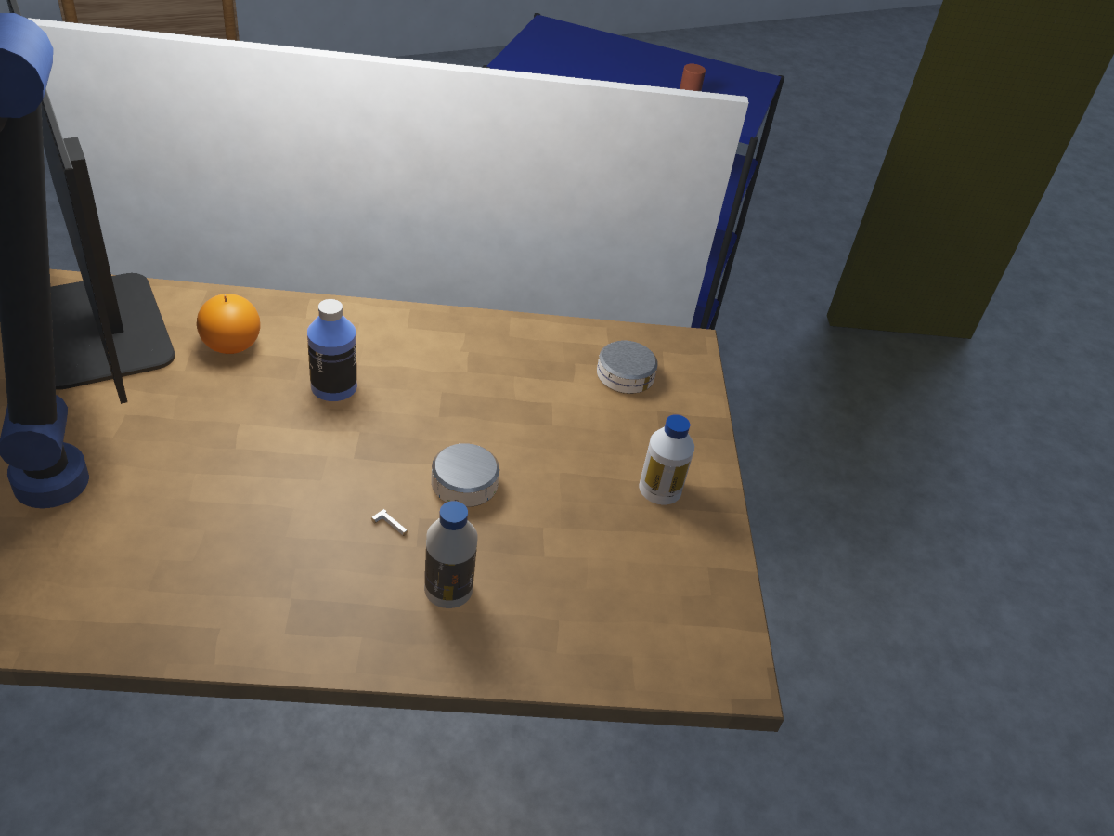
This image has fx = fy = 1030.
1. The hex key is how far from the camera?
Somewhere near 4.1 feet.
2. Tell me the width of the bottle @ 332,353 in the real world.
Just about 0.2 feet.
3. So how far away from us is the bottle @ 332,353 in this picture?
4.4 feet.
